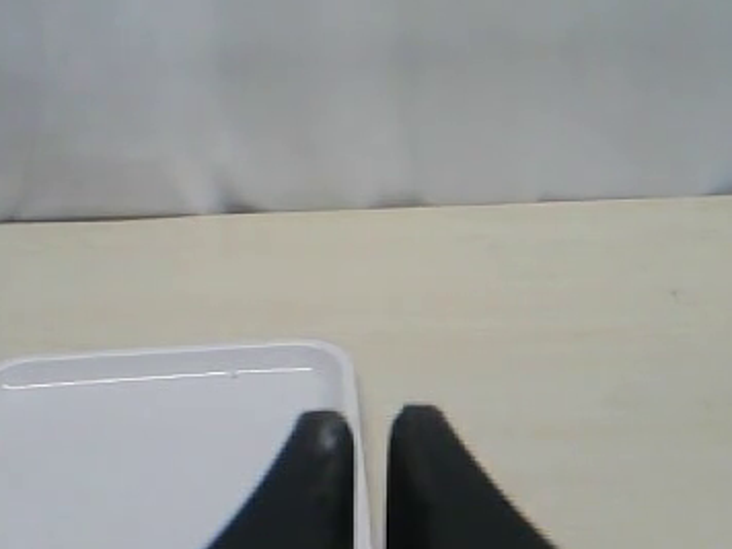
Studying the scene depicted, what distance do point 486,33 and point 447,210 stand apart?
0.129 m

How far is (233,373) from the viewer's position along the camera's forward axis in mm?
533

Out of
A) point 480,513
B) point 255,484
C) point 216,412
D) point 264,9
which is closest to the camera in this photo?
point 480,513

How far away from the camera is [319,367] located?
1.745 feet

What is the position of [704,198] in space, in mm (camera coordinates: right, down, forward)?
(237, -54, 721)

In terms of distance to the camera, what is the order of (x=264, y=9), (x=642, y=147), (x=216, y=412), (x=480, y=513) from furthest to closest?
(x=642, y=147)
(x=264, y=9)
(x=216, y=412)
(x=480, y=513)

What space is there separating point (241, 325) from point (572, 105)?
0.895 feet

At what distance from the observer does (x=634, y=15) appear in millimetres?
650

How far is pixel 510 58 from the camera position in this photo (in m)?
0.662

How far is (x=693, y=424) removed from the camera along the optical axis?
0.492 meters

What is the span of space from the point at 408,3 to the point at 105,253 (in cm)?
25.7

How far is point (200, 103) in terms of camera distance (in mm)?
672

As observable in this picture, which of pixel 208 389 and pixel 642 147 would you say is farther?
pixel 642 147

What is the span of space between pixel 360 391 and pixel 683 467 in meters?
0.158

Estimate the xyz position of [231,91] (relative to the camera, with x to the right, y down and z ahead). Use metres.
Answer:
(-0.090, -0.122, 0.668)

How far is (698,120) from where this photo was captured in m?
0.691

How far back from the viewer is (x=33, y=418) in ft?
1.649

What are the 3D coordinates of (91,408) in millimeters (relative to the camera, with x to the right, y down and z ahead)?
(-139, 67, 511)

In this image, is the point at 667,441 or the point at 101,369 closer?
the point at 667,441

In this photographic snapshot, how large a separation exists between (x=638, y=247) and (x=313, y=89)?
0.235m

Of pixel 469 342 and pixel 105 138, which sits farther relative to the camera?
pixel 105 138

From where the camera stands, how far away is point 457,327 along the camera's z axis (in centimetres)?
57.5

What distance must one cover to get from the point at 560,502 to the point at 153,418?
0.654 ft
